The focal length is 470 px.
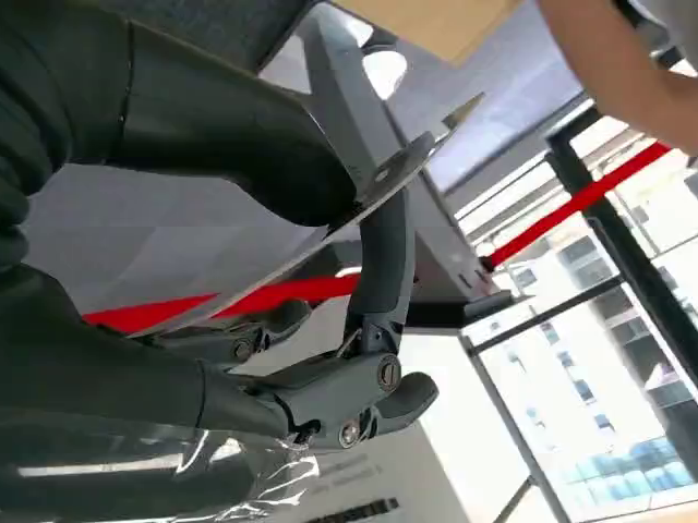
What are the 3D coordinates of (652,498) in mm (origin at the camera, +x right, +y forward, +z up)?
(2201, 3352, -1720)

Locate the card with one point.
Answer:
[402, 175]

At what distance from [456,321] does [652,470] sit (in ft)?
10.670

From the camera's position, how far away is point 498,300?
126.6cm

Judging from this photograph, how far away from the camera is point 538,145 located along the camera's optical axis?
11.591 feet

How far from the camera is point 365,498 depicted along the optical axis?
3453 millimetres

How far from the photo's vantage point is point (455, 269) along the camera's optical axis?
1277mm

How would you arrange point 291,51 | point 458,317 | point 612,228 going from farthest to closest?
point 612,228 → point 291,51 → point 458,317

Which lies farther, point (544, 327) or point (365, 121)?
point (544, 327)

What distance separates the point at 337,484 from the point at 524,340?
1.894 meters

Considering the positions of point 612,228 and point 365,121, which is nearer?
point 365,121

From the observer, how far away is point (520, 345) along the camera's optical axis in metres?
3.905

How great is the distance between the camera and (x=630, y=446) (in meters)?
3.418

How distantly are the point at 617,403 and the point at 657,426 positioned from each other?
0.277 meters

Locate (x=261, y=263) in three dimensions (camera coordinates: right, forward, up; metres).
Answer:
(-0.618, 3.340, -0.011)

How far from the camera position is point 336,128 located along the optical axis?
4.658 feet

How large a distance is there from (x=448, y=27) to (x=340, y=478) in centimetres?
363.6

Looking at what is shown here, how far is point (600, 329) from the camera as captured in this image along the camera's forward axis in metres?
3.508
